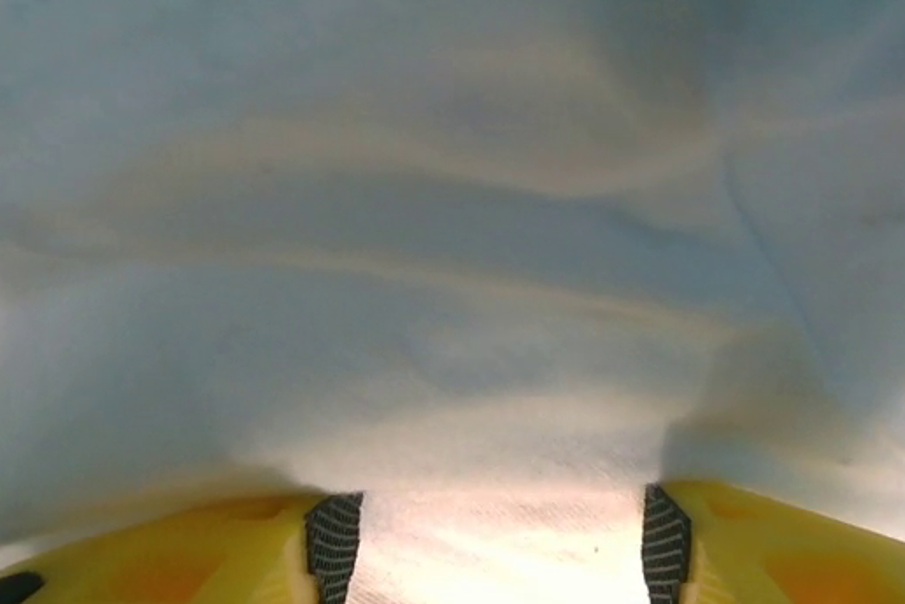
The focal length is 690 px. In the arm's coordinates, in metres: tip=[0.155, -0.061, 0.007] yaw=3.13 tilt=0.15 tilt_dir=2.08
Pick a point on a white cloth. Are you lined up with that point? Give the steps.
White cloth: at (491, 181)
Spot straight below the gripper: (491, 500)
Gap right in the image: about 0.000 m
Gap up in the image: about 0.049 m
Image right, in the arm's axes = (cos(yaw), sin(yaw)) = (cos(3.13), sin(3.13)) = (-1.000, 0.012)
Image up, in the arm's axes = (-sin(yaw), cos(yaw)) = (-0.012, -1.000)
Move = gap right * image right + gap up * image up = 0.000 * (-1.000, 0.012) + 0.049 * (-0.012, -1.000) = (-0.001, -0.049) m
Goal = tip + move = (0.155, -0.061) + (-0.001, -0.049) = (0.154, -0.110) m
Length of the move = sqrt((-0.001)^2 + (-0.049)^2) = 0.049 m
Lined up (within 0.02 m)? 0.049 >= 0.02, so no
